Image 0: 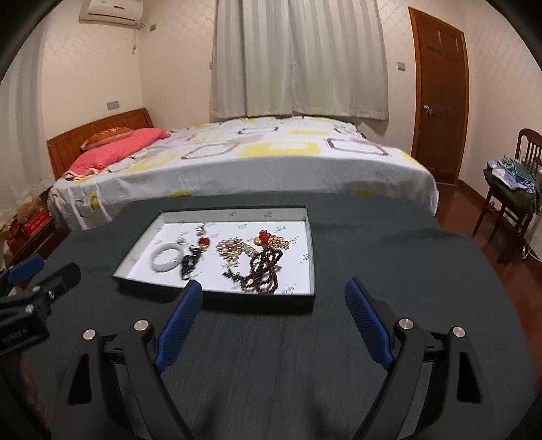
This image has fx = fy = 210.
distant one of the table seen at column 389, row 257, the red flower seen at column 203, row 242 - the red flower
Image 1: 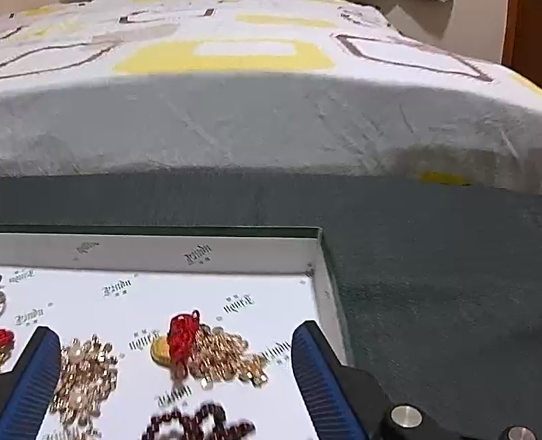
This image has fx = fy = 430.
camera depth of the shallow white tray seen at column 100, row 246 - 257 millimeters
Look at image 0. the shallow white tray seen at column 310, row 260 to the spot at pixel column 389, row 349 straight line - 240 millimeters
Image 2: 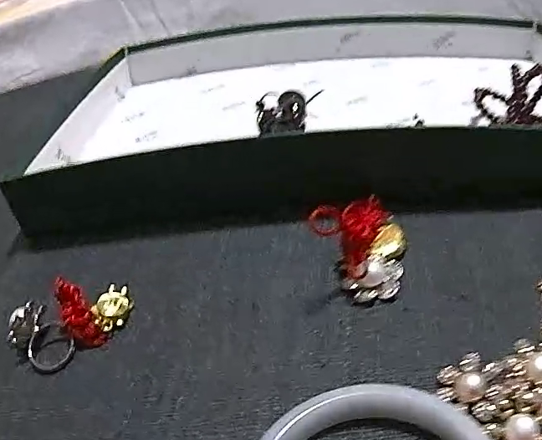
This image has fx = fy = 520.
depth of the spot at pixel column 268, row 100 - 331 millimeters
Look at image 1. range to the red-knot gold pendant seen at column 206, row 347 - 216 millimeters
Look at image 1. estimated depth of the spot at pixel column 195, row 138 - 435 millimeters
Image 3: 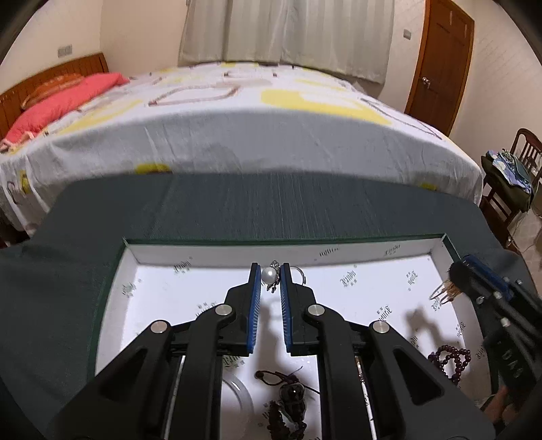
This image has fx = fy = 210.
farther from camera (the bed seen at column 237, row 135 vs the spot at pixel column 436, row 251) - the bed seen at column 237, row 135
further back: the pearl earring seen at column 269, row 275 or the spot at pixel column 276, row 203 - the spot at pixel column 276, row 203
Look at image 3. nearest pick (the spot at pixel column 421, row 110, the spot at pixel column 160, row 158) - the spot at pixel column 160, row 158
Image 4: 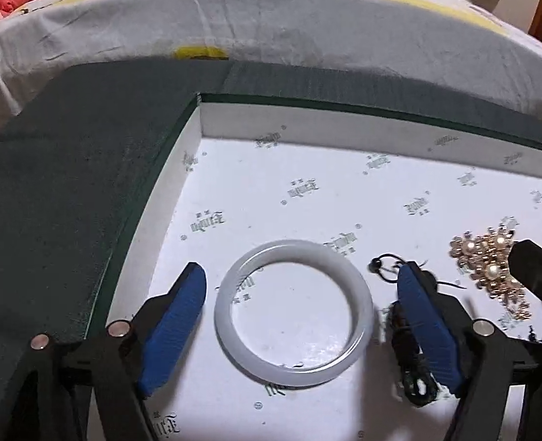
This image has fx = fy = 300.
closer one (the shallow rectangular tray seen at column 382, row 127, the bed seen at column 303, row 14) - the shallow rectangular tray
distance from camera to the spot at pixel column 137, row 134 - 215 millimeters
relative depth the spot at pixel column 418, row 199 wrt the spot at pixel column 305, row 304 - 38 millimeters
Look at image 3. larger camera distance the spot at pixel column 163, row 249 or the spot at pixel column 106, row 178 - the spot at pixel column 106, row 178
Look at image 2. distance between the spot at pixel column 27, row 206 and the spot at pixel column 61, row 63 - 459 millimeters
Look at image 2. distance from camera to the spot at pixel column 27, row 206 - 227 millimeters
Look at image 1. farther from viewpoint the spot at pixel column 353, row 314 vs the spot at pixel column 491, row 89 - the spot at pixel column 491, row 89
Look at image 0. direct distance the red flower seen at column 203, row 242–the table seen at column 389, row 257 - 327 millimeters
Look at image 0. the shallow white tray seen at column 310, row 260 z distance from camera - 300 millimeters
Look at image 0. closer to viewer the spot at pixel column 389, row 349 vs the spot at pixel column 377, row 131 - the spot at pixel column 389, row 349
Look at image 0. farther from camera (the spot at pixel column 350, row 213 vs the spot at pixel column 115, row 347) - the spot at pixel column 350, row 213
